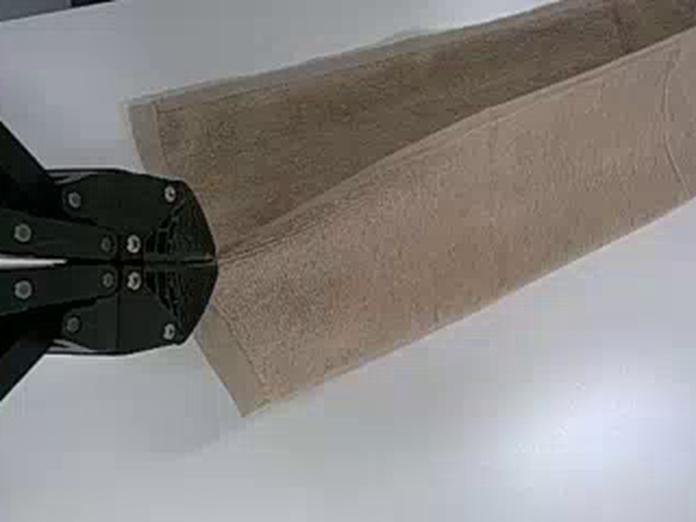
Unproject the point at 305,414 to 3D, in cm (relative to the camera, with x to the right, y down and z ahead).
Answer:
(-2.8, 10.4, 32.2)

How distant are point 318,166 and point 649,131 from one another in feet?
0.89

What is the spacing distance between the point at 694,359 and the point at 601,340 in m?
0.11

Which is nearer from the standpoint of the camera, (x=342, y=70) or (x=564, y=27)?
(x=342, y=70)

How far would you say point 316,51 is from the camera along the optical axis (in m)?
0.32

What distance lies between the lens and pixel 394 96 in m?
0.33

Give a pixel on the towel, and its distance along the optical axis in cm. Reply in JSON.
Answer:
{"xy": [470, 229], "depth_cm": 33.1}

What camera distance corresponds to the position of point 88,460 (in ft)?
0.95

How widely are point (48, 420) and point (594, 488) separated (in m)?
0.41

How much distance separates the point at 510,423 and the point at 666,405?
16.1 centimetres

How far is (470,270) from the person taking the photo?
33.9 cm

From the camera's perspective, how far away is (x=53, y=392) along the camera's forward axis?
0.28m

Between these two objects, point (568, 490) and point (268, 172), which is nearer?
point (268, 172)

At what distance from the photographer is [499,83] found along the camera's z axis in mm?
353

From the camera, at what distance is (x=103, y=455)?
29.2cm

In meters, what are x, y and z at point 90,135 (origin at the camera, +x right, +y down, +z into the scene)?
(-0.153, -0.075, 0.288)

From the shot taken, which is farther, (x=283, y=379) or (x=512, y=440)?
(x=512, y=440)

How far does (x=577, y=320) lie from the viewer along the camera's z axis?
37.5cm
